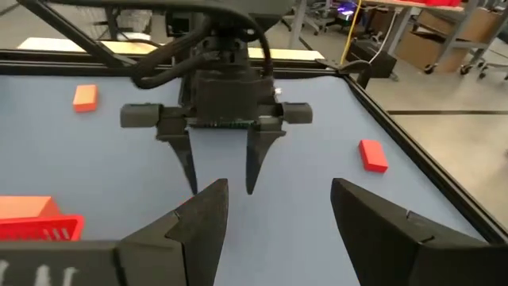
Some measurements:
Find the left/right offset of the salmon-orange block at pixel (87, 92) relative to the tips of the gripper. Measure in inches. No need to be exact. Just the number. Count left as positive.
11

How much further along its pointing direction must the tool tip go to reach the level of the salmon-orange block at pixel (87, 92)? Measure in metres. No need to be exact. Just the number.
0.32

